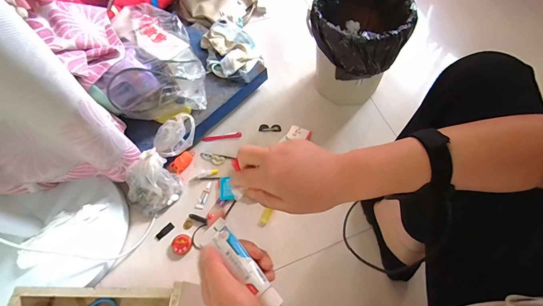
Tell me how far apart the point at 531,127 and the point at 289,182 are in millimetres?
244

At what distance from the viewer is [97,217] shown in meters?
0.710

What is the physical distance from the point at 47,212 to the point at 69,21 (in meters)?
0.417

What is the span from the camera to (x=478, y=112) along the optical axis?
351 mm

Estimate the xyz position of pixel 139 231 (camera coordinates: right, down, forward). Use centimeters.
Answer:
(-30.7, 18.4, 73.9)

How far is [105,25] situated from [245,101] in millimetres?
384

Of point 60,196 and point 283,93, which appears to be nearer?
point 60,196

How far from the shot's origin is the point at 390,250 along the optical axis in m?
0.618

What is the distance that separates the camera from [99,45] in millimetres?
697

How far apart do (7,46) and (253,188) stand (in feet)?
1.220

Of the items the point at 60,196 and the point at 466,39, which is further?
the point at 466,39

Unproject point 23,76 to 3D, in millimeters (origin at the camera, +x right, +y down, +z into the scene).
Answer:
(-342, -107, 446)

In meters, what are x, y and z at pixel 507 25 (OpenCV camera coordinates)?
(0.789, -0.426, 0.910)

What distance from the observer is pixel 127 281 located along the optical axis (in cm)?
69.6

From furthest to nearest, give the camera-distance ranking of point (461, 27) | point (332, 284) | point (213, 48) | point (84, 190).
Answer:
point (461, 27)
point (213, 48)
point (84, 190)
point (332, 284)

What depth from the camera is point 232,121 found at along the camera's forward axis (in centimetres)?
87.1

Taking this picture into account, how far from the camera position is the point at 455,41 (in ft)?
3.889

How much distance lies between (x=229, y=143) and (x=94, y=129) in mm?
328

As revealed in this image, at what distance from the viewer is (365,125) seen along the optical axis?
32.82 inches

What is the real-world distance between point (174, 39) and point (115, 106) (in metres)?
0.207

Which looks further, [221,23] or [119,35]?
[221,23]

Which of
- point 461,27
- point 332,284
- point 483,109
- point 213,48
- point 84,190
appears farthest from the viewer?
point 461,27

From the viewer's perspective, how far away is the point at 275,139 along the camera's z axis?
825mm
